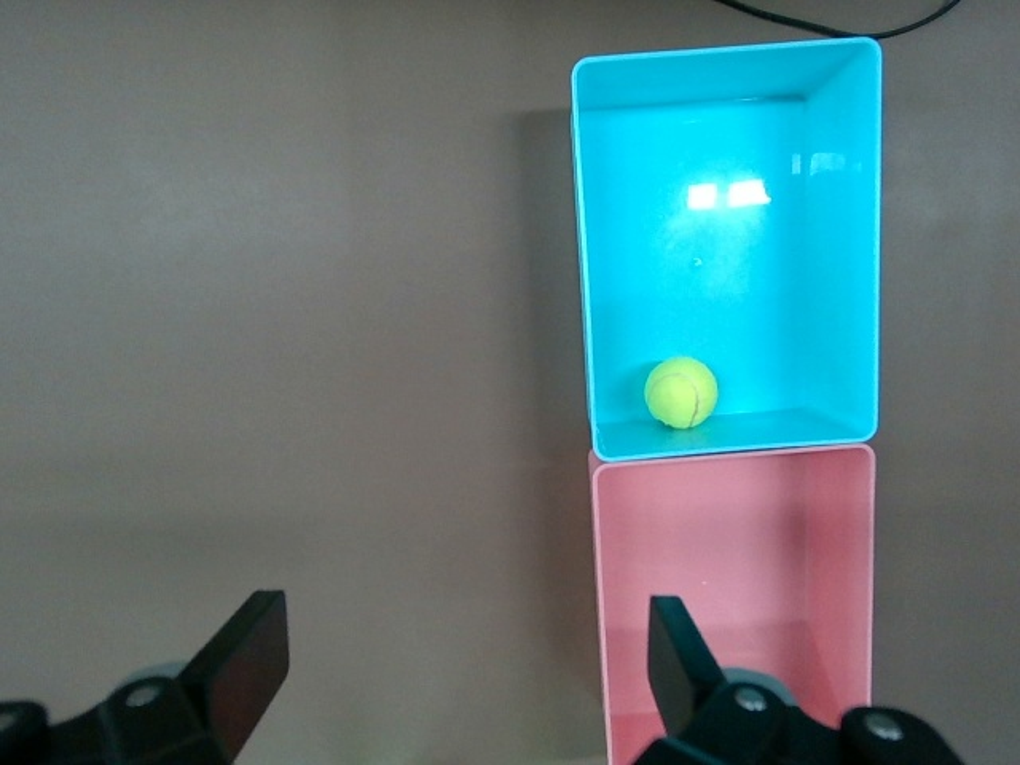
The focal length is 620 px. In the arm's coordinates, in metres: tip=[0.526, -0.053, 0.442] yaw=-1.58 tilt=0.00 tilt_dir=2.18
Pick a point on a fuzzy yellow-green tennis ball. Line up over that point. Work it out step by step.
Fuzzy yellow-green tennis ball: at (681, 391)
Where the gripper would land: (499, 392)
Offset right in the picture ≈ 0.163 m
Offset up in the picture ≈ 0.006 m
Picture right, in the arm's axes = (cos(yaw), sin(yaw)) = (cos(-1.58), sin(-1.58)) = (-0.009, -1.000)
Picture up, in the arm's axes = (-sin(yaw), cos(yaw)) = (1.000, -0.009)
Move = offset right × picture right + offset up × picture up = 0.163 × (-0.009, -1.000) + 0.006 × (1.000, -0.009) = (0.005, -0.163) m
Goal = tip + move = (0.526, -0.053) + (0.005, -0.163) = (0.531, -0.216) m
Distance to move = √(0.005² + (-0.163)²) = 0.163 m
Lined up to begin with (within 0.02 m)? 0.163 ≥ 0.02, so no
